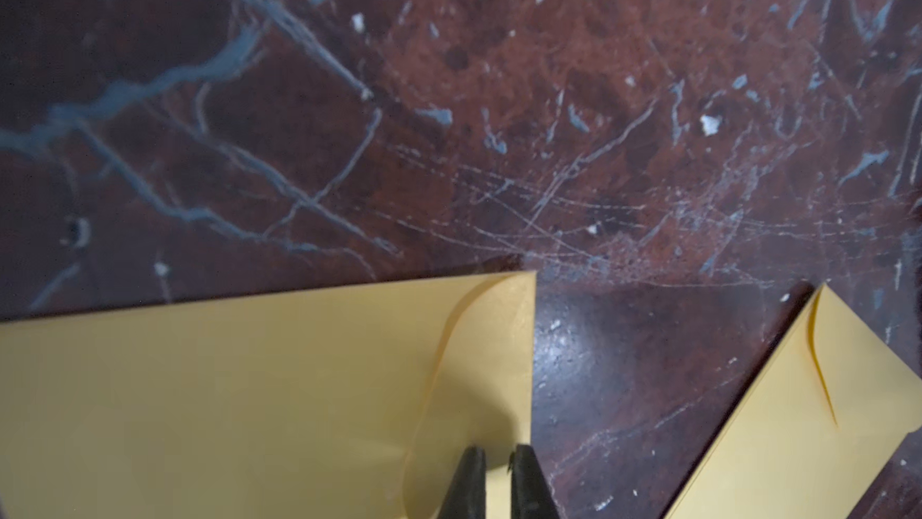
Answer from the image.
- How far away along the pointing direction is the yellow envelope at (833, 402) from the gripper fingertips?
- Approximately 3.6 cm.
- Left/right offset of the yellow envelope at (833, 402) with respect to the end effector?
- Roughly 12.9 cm to the right.
